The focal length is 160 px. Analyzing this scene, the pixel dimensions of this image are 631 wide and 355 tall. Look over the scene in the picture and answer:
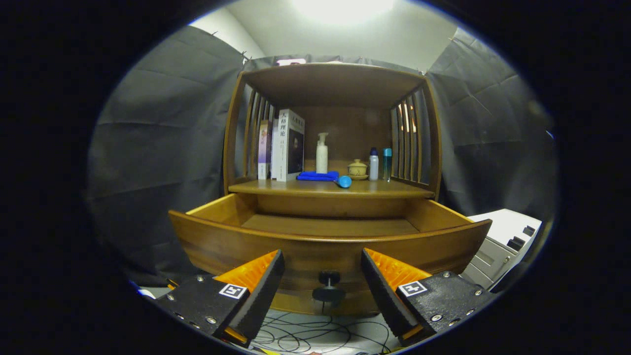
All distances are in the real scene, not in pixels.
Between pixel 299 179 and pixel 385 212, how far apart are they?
30.4 centimetres

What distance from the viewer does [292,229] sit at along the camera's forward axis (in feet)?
1.263

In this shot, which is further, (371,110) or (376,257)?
(371,110)

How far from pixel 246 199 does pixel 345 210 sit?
0.933 ft

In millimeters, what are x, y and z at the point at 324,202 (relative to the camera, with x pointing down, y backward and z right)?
(62, -460, 14)

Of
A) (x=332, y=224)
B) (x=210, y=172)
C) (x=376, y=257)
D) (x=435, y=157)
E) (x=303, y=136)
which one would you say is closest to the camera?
(x=376, y=257)

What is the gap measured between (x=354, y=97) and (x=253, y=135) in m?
0.388

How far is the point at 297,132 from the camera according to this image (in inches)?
20.87

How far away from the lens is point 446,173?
2.969ft

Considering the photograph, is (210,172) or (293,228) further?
(210,172)

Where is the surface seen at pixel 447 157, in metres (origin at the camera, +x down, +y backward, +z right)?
(-0.224, -0.893, 0.949)

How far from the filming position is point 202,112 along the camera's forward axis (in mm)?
690

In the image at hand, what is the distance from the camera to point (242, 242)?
0.156 m

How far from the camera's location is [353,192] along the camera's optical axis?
13.55 inches

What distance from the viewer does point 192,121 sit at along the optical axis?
0.637m

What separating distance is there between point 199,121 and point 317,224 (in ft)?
3.041

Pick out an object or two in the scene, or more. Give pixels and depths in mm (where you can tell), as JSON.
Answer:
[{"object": "countertop", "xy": [276, 187], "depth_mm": 382}, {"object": "white pump bottle", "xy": [322, 154], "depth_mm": 564}, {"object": "white appliance", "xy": [508, 241]}, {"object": "small lidded ceramic cup", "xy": [357, 169], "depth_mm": 547}, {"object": "folded blue cloth", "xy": [318, 175], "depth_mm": 536}]

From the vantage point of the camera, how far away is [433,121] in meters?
0.303
